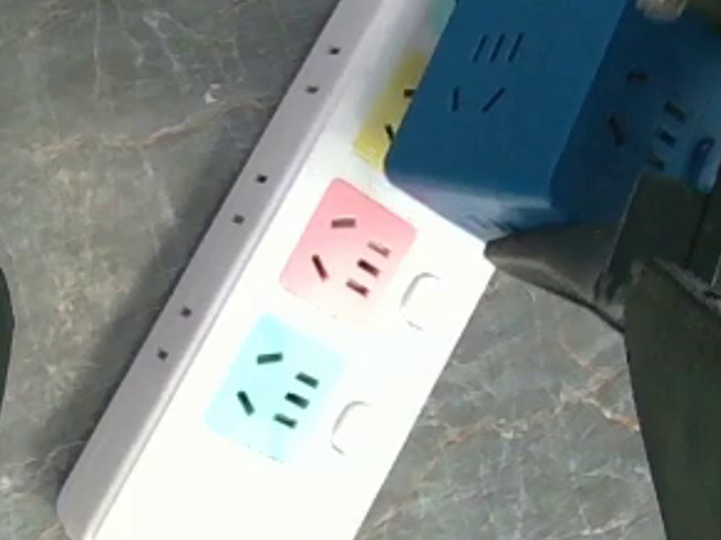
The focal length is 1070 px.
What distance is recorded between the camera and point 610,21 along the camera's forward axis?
23.0 cm

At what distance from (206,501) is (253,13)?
13.6cm

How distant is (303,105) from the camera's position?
0.298 metres

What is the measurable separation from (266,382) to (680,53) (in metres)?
0.137

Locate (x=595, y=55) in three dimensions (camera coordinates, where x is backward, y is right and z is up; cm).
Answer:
(-22.8, 5.0, 4.6)

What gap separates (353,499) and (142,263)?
0.091 metres

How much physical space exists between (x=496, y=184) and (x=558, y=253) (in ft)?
0.067

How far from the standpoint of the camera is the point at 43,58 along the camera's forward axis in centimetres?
27.5

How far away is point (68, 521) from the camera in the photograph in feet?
0.950

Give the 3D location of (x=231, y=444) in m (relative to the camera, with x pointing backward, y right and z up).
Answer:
(-0.294, -0.035, -0.046)

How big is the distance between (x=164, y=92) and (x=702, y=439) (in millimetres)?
206

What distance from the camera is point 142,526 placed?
0.933ft

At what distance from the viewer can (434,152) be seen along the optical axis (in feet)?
0.836

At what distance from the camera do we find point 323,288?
0.298 metres

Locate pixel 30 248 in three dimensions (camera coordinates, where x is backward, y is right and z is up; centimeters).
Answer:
(-28.4, -8.8, 0.6)

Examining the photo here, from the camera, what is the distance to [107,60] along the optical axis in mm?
283

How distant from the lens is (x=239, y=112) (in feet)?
1.005

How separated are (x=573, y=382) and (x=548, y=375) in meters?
0.013
